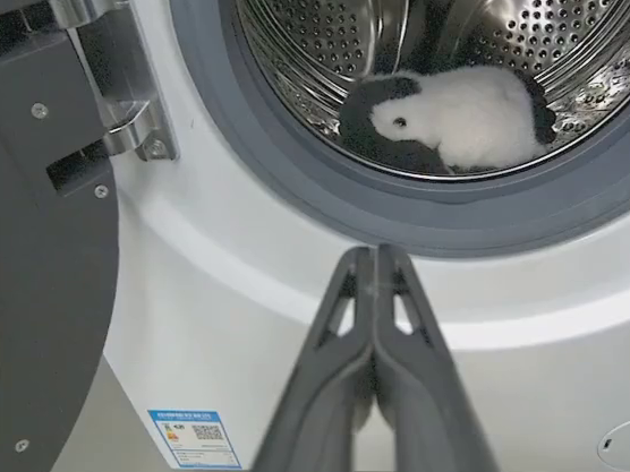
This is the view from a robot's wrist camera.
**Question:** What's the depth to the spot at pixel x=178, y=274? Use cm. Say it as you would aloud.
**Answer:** Forty-four centimetres

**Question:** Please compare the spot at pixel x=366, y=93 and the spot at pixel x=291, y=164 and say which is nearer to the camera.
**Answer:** The spot at pixel x=291, y=164

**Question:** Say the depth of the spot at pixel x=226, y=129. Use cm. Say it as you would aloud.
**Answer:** Thirty-eight centimetres

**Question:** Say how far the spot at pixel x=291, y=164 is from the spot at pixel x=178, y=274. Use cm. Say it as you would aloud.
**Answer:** Thirteen centimetres

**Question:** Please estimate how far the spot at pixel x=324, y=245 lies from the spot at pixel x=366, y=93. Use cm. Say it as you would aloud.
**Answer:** Nineteen centimetres

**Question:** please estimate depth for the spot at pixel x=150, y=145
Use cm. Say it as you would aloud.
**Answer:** Thirty-nine centimetres

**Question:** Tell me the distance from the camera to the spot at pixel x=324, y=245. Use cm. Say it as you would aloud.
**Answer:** Forty-two centimetres

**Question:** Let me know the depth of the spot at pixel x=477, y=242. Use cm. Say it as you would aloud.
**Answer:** Forty centimetres

